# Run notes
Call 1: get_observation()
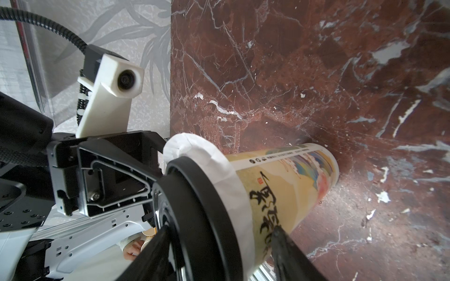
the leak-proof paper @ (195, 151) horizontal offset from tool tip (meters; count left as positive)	0.016
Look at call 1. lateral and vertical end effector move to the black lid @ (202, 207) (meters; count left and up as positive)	(0.009, 0.024)
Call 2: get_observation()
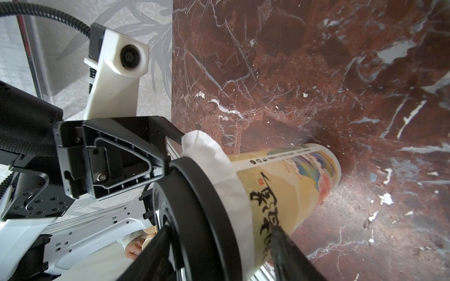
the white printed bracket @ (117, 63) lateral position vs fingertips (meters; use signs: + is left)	0.092
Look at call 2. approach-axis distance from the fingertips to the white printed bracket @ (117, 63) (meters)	0.090
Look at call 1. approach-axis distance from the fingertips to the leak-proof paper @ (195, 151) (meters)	0.020
